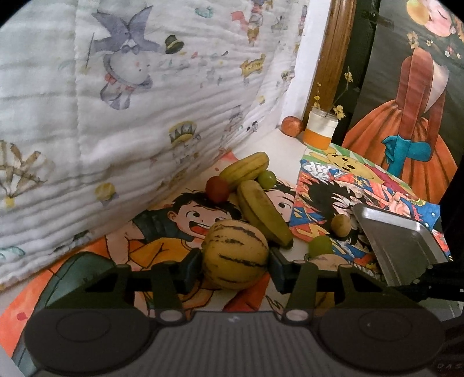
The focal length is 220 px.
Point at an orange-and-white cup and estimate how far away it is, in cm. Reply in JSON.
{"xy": [320, 132], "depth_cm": 51.9}
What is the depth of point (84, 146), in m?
0.095
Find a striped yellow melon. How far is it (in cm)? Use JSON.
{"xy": [235, 256], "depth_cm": 13.0}
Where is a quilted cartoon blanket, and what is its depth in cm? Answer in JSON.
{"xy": [130, 96], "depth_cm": 10.8}
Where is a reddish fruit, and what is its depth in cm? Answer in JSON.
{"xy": [291, 126], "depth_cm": 57.1}
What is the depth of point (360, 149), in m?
0.768
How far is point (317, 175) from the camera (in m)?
0.402
